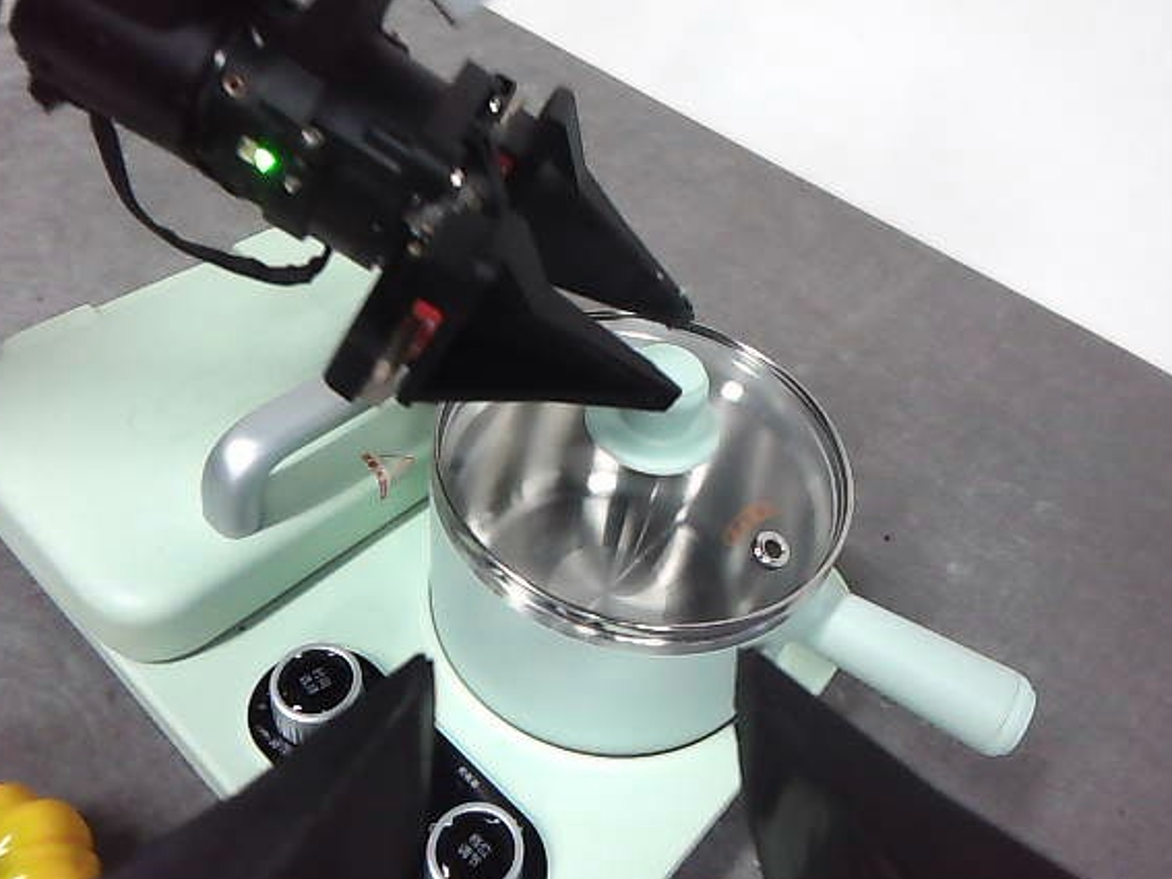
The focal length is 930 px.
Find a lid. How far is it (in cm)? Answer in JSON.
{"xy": [674, 482], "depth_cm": 33.3}
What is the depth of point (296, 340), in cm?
44.4
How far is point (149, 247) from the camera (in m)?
0.611
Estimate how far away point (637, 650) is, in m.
0.301
